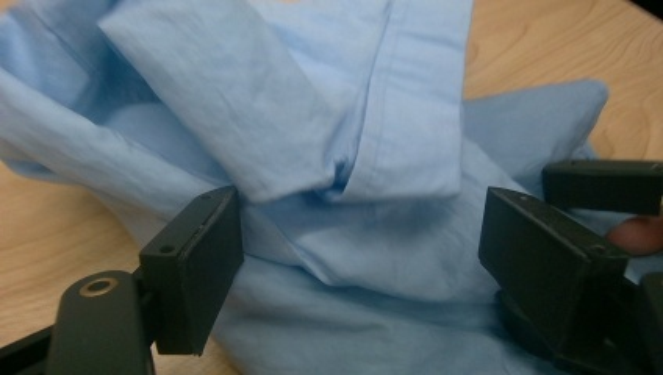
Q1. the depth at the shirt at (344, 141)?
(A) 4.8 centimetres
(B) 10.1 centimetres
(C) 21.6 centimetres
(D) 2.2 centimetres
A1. (B) 10.1 centimetres

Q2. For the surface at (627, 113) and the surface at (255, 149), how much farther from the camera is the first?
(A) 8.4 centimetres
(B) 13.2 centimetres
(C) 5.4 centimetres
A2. (B) 13.2 centimetres

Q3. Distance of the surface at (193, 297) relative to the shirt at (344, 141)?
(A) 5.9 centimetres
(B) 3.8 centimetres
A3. (A) 5.9 centimetres

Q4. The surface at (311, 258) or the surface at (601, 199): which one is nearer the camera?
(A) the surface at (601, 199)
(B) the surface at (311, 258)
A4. (B) the surface at (311, 258)

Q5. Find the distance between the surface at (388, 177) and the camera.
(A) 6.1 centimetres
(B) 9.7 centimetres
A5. (B) 9.7 centimetres

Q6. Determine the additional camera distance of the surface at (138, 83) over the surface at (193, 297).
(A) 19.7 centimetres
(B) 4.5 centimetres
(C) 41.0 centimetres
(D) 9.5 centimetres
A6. (B) 4.5 centimetres

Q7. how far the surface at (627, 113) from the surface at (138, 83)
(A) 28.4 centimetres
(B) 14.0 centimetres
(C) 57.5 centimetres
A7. (A) 28.4 centimetres

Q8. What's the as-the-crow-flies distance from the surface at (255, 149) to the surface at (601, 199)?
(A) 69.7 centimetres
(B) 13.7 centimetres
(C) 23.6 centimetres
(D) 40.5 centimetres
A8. (B) 13.7 centimetres

